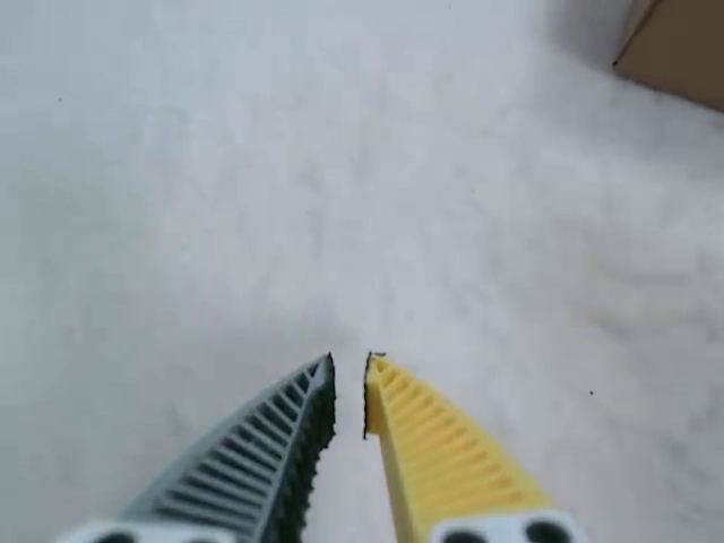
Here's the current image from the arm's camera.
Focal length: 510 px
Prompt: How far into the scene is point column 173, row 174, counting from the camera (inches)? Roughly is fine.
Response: 7 in

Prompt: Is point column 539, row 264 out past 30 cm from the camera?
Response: No

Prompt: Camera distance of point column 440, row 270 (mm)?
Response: 163 mm

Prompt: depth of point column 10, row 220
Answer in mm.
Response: 166 mm

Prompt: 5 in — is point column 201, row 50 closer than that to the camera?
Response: No

